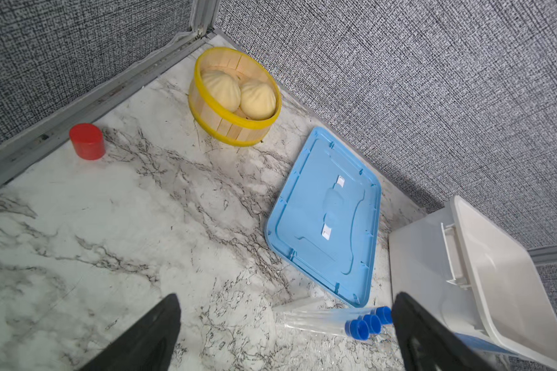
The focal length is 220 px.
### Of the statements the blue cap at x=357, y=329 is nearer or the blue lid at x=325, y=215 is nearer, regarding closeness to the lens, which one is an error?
The blue lid is nearer.

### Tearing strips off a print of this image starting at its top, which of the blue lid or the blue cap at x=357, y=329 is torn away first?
The blue lid.

